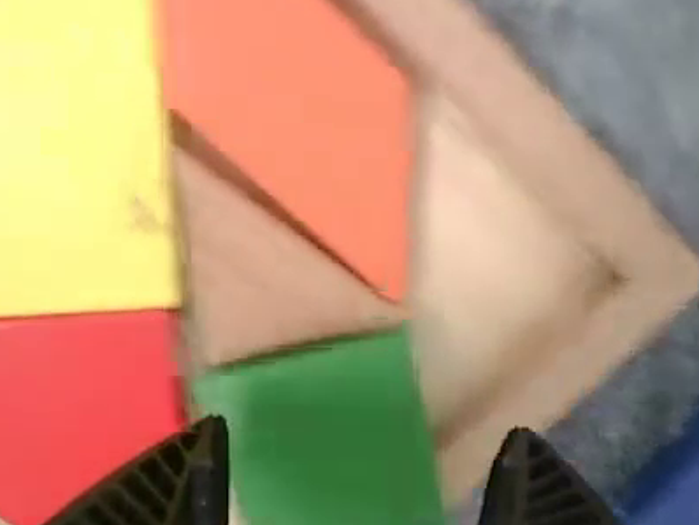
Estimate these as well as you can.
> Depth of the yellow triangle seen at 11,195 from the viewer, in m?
The depth is 0.127 m.
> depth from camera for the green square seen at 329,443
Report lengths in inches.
It's about 5.6 in away.
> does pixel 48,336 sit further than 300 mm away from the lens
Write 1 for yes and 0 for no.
0
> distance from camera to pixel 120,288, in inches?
5.2 in or so.
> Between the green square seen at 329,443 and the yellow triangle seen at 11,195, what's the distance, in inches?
The distance is about 2.7 in.
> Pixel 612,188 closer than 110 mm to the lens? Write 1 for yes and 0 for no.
0
